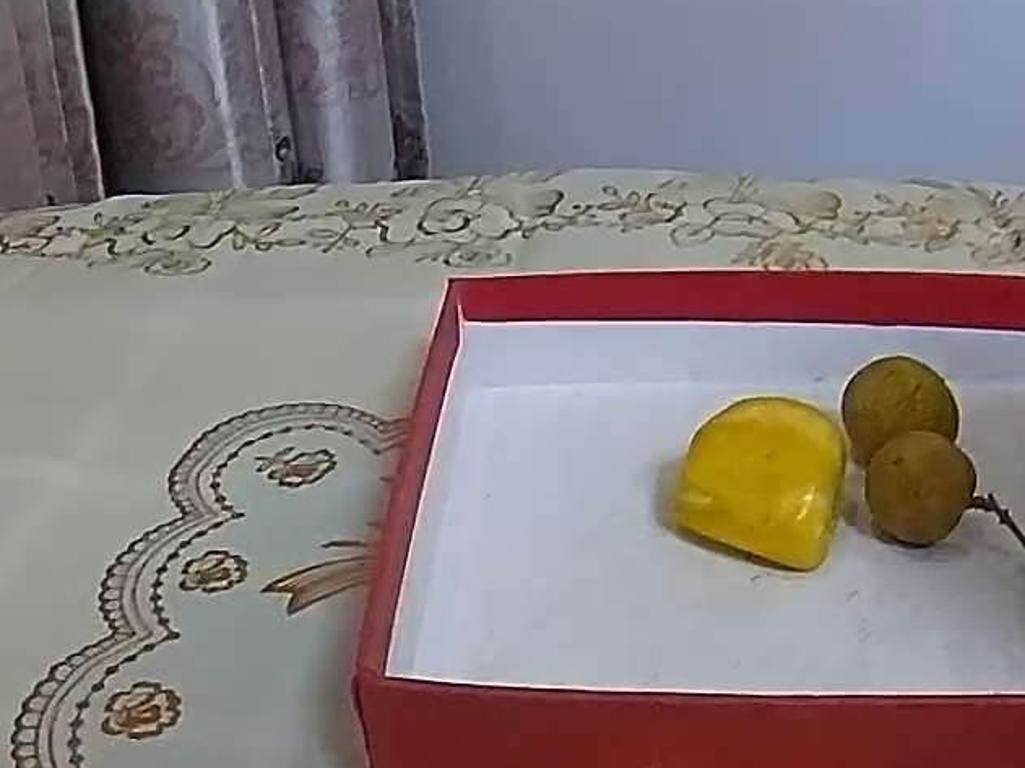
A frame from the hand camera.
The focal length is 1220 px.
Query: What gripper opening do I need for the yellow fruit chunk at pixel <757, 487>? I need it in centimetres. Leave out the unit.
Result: 3.7
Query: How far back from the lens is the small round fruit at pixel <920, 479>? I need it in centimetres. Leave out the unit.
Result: 27.1
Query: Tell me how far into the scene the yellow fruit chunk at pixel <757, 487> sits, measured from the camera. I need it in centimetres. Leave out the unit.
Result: 27.0
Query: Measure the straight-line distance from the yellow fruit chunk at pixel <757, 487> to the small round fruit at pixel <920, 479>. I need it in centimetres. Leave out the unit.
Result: 4.2
